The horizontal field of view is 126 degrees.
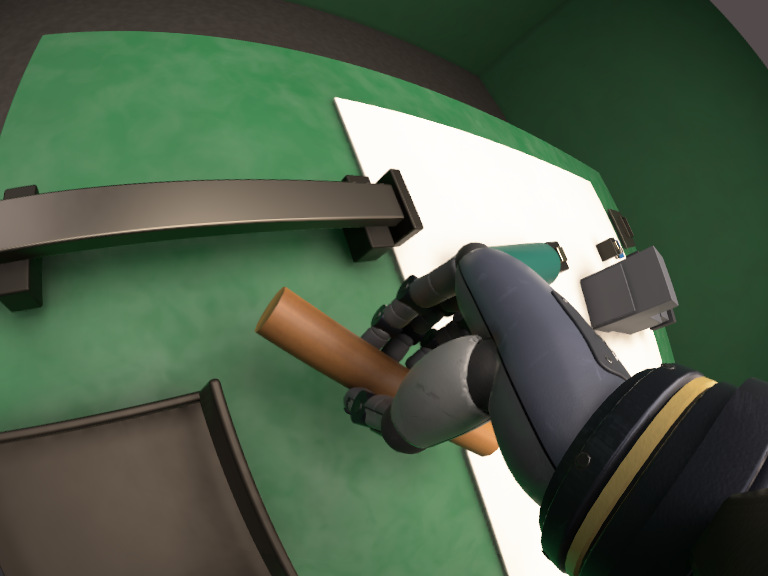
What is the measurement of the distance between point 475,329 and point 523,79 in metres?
3.602

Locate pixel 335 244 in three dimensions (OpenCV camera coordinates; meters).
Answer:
(-0.042, -0.037, 0.298)

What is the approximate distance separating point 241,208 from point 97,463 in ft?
0.568

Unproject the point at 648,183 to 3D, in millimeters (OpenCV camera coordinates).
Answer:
(2100, -830, 2141)

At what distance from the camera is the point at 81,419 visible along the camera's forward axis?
0.372 feet

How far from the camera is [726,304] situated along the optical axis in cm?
175.1

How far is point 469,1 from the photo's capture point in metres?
2.133

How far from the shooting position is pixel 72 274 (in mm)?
163

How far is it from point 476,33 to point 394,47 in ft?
3.008

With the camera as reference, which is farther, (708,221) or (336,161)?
(708,221)

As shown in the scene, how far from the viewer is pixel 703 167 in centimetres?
175.0

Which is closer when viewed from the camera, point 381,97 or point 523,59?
point 381,97

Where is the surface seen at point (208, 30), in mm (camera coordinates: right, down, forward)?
(-878, -1289, 1264)

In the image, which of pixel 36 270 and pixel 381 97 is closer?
pixel 36 270

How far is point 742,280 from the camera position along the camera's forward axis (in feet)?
5.341

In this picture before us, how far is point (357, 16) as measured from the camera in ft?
6.795

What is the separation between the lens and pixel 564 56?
2.406m

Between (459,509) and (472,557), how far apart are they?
5.6cm

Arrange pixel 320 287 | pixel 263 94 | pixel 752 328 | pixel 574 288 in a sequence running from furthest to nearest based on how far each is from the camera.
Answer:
1. pixel 752 328
2. pixel 574 288
3. pixel 263 94
4. pixel 320 287

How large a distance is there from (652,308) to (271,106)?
62.6 centimetres

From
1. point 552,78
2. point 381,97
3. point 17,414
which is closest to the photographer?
point 17,414

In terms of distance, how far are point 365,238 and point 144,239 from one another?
6.38 inches

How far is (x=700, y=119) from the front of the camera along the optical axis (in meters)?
1.668
